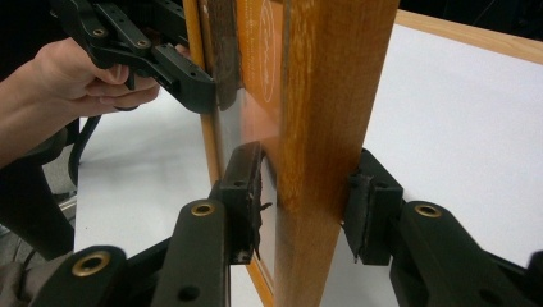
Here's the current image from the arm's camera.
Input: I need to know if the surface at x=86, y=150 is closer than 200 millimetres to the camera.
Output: No.
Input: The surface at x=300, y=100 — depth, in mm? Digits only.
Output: 65
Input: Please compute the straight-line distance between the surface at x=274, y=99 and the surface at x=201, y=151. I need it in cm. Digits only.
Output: 25.2
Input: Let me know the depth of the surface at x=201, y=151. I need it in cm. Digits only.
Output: 31.9
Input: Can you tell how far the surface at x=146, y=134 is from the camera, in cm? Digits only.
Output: 36.5
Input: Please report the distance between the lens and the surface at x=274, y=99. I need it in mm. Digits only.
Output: 80
